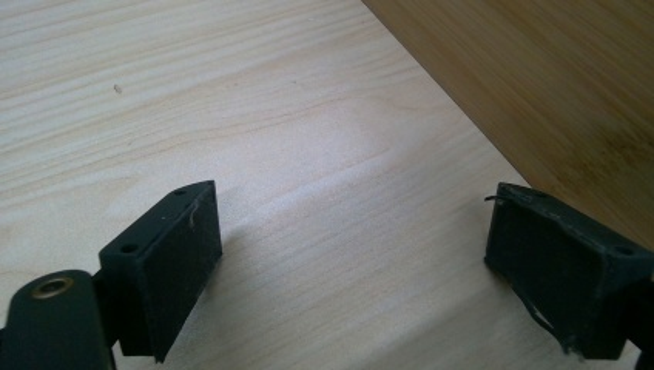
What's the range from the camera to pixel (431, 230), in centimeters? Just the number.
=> 10.3
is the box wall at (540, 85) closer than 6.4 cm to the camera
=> no
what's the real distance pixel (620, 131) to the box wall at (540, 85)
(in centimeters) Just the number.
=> 2.3
